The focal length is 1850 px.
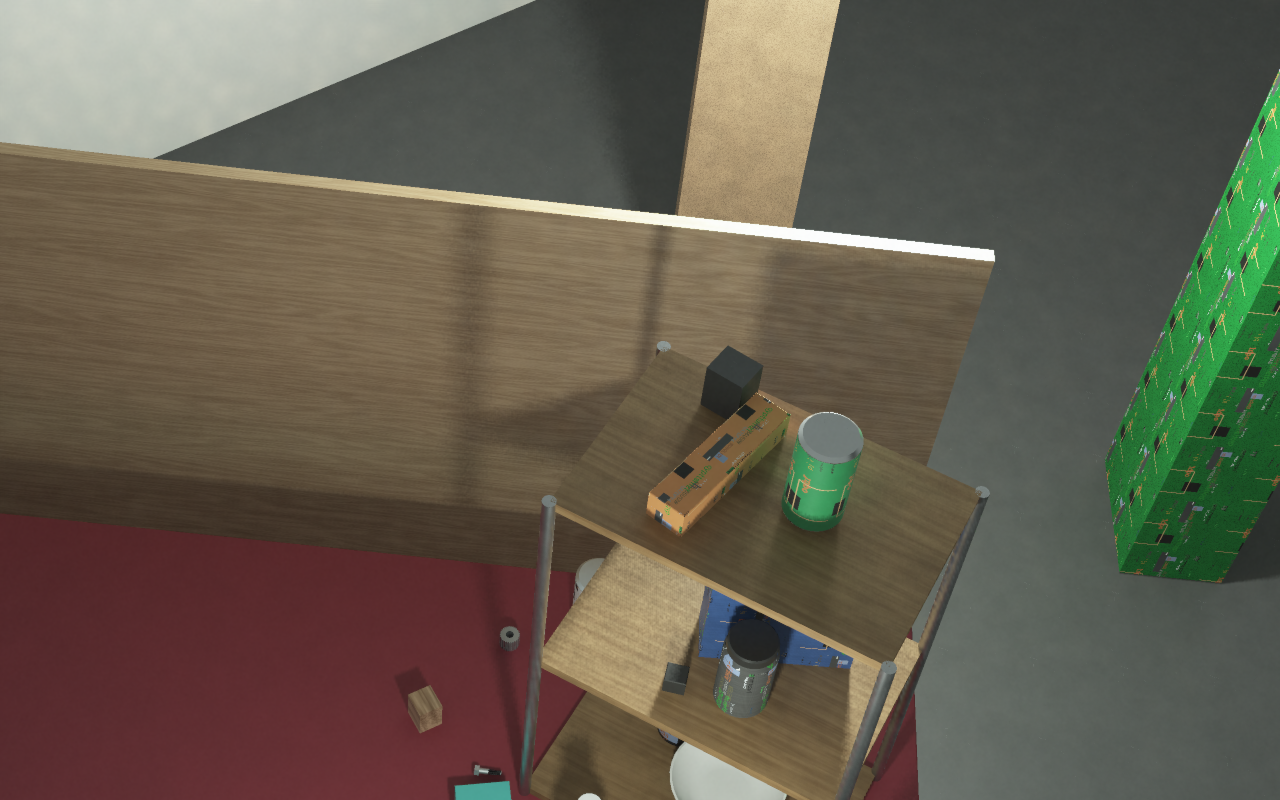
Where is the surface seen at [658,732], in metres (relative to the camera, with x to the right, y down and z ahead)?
(0.024, 0.438, 2.433)

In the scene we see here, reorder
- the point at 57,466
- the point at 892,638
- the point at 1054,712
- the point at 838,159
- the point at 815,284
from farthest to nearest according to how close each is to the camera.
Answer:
the point at 838,159
the point at 1054,712
the point at 57,466
the point at 815,284
the point at 892,638

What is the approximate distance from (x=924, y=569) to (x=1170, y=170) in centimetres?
292.9

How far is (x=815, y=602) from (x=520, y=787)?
0.666 metres

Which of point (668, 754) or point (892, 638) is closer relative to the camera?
point (892, 638)

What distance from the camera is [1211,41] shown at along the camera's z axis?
16.065 ft

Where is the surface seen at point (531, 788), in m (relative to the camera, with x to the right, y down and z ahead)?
(-0.139, 0.497, 2.363)

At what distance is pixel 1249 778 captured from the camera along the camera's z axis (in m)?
3.441

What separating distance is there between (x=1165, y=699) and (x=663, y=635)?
67.11 inches

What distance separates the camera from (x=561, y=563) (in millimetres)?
2909

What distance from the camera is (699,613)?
219.8cm

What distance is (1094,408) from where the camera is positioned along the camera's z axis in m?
4.009

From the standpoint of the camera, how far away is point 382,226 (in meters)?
2.373

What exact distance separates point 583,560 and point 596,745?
1.730 feet

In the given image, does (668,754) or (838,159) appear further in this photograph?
(838,159)

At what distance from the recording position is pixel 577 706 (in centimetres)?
244.7

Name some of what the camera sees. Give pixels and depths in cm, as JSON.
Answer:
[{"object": "jar", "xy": [746, 668], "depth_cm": 203.2}, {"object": "can", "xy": [821, 471], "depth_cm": 183.4}]

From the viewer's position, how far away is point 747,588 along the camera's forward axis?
186.0 centimetres
